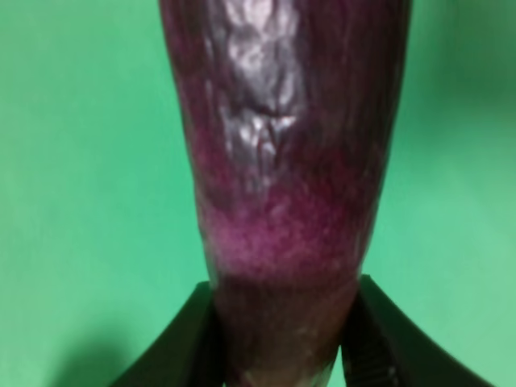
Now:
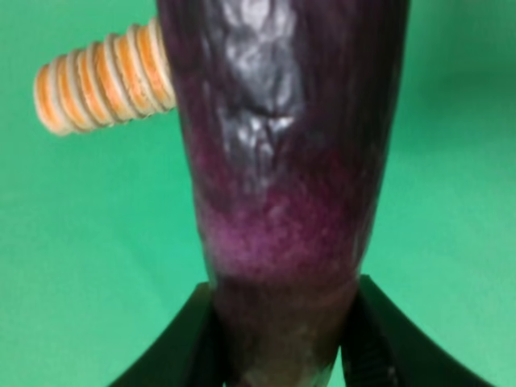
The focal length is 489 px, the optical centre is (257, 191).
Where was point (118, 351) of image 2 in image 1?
[125, 166]
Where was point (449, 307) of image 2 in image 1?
[493, 173]
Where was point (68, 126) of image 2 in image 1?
out of view
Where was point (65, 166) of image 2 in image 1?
out of view
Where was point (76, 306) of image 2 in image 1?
[84, 112]
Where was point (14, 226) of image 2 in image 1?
[24, 12]
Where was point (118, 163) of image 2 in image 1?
out of view
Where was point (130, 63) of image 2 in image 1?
out of view
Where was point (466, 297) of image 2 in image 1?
[513, 165]
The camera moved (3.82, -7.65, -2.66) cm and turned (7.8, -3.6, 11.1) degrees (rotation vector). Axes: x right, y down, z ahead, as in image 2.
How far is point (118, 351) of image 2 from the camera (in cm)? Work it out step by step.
Match in image 1: (125, 166)
Lens distortion: small
Without the rotation = (125, 166) rotated by (-7.8, 3.6, -11.1) degrees = (161, 255)
Disparity in y = 255 - 351 = -96 px
Pixels from centre = 255 - 191 = 64 px
Depth = (focal length * move down - pixels from centre * move ahead) / disparity = (489 * (-7.65) - 64 * (-2.66)) / (-96) = (-3740.85 - (-170.24)) / (-96) = -3570.61 / (-96) = 37.2 cm
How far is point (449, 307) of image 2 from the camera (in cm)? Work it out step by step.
Match in image 1: (493, 173)
Lens distortion: small
Without the rotation = (493, 173) rotated by (-7.8, 3.6, -11.1) degrees = (530, 190)
Disparity in y = 190 - 307 = -117 px
Pixels from centre = 190 - 191 = -1 px
Depth = (focal length * move down - pixels from centre * move ahead) / disparity = (489 * (-7.65) - (-1) * (-2.66)) / (-117) = (-3740.85 - 2.66) / (-117) = -3743.51 / (-117) = 32.0 cm
